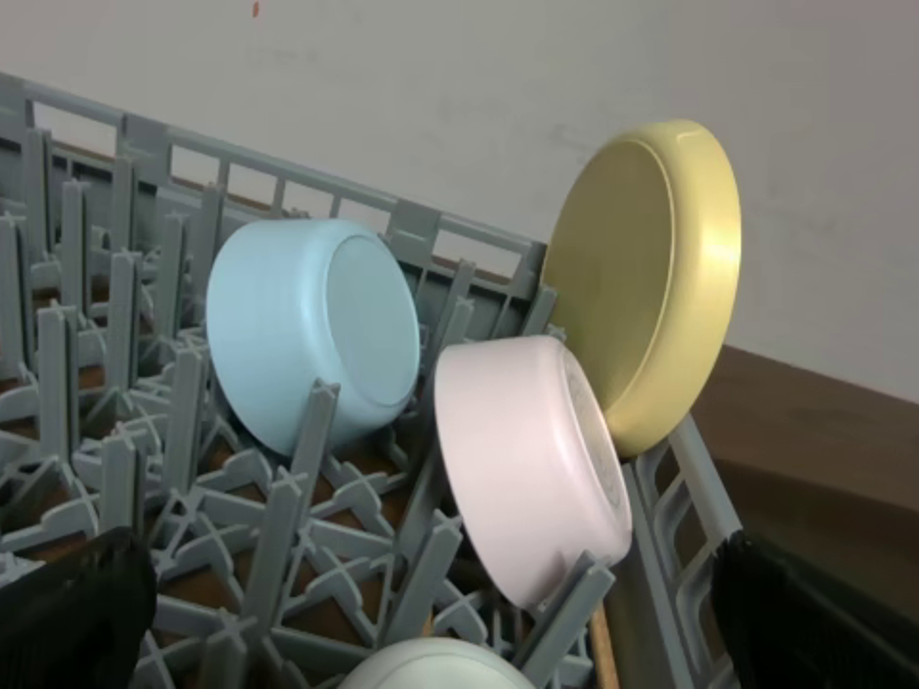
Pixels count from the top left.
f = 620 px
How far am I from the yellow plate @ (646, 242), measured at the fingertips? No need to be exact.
24 centimetres.
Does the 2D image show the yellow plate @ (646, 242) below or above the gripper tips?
Above.
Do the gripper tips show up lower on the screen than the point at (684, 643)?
No.
